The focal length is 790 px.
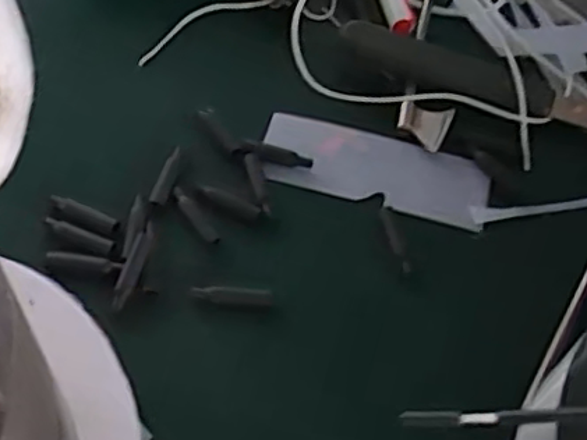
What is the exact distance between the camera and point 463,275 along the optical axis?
373 millimetres

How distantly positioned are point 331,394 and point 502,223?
127 millimetres

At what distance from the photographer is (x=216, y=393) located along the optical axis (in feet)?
1.120

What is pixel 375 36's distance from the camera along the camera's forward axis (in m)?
0.435

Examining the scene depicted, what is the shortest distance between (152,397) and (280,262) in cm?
8.6

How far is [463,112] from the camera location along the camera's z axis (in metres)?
0.417

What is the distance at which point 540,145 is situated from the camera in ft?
1.371

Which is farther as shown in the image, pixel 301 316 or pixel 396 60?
pixel 396 60

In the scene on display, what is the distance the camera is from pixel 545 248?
38.4 cm

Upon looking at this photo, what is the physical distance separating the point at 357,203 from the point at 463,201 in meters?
0.054

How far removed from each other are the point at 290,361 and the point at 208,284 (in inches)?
2.07

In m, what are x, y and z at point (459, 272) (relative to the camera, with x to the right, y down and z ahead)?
(0.079, 0.025, 0.374)

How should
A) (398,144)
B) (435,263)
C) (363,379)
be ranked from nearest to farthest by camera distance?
(363,379) → (435,263) → (398,144)

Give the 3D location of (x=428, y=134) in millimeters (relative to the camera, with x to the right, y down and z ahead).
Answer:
(72, -45, 417)

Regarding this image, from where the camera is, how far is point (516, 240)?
389mm

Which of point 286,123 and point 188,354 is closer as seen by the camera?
point 188,354

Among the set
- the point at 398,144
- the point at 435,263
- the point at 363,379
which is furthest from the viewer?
the point at 398,144

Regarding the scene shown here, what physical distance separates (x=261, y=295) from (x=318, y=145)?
3.80 inches

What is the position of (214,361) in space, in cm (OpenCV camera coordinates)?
(-3.5, 6.2, 34.7)

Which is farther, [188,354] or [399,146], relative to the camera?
[399,146]

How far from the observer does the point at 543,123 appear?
41.9 centimetres

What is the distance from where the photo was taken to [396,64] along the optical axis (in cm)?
43.5

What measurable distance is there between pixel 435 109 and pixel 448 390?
156mm
